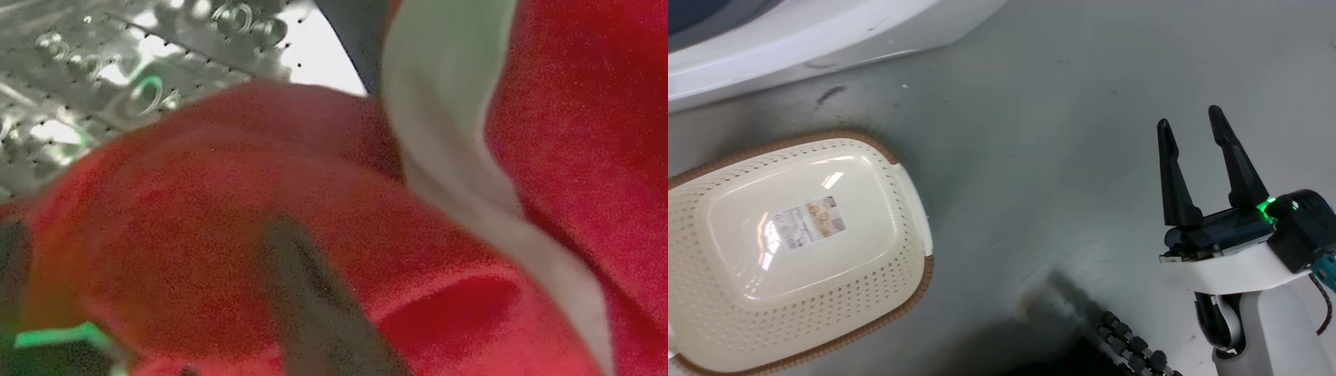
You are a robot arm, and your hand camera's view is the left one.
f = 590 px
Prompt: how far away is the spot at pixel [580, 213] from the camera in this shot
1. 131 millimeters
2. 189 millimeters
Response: 1

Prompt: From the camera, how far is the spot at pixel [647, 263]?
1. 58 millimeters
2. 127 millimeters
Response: 2

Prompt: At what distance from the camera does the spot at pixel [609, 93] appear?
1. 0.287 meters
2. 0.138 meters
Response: 2

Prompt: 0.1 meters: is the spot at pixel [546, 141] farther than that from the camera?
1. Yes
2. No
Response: 1

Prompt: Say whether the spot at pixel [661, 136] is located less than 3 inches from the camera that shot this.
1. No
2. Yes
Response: 1

